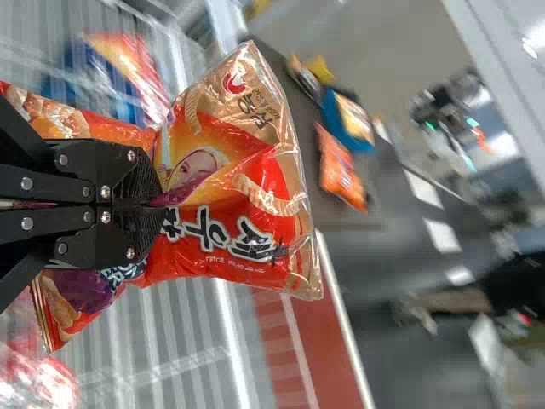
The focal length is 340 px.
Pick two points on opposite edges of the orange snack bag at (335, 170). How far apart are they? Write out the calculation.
Real size ≈ 32.6 cm
Opposite edges: (319, 124), (347, 203)
Size in pixels = √((347 − 319)² + (203 − 124)²) = 84 px
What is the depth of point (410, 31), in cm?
150.1
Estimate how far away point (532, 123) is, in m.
0.24
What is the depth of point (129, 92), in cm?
46.1
